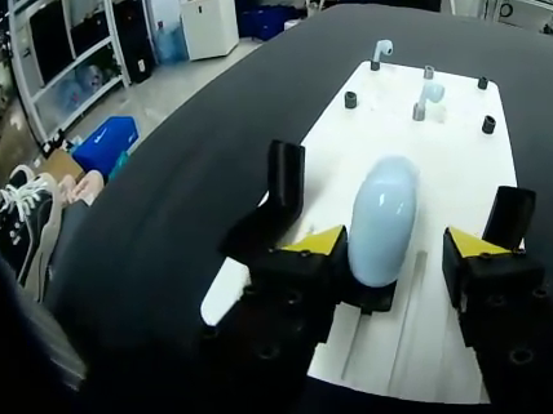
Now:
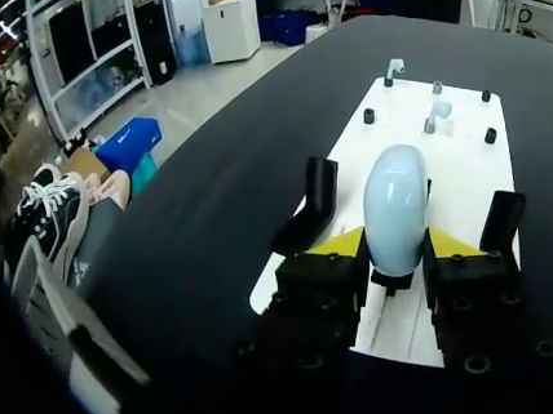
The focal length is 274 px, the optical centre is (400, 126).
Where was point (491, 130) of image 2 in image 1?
[489, 119]
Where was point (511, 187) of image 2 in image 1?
[513, 181]
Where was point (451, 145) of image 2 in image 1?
[443, 132]
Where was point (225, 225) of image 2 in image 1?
[187, 230]
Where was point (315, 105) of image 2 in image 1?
[290, 92]
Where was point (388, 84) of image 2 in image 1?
[374, 67]
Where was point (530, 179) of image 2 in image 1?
[533, 171]
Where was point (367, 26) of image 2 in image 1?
[348, 12]
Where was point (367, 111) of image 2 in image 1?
[348, 94]
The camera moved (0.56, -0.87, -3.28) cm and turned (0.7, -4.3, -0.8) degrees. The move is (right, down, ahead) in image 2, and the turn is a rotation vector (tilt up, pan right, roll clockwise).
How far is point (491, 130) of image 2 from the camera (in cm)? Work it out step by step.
In image 1: (489, 119)
Lens distortion: small
With the camera's turn undone = (489, 119) rotated by (-0.7, 4.3, 0.8) degrees = (512, 124)
Parallax in x = 512 − 491 = 21 px
Pixels from centre = 512 − 400 = 112 px
Depth = (focal length × move right − pixels from centre × move ahead) ÷ parallax = (274 × 0.56 − 112 × (-3.28)) ÷ 21 = (153.44 − (-367.36)) ÷ 21 = 520.8 ÷ 21 = 24.8 cm
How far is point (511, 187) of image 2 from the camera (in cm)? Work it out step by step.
In image 1: (513, 181)
Lens distortion: too large to triangulate
Depth by eye ≈ 20.8 cm
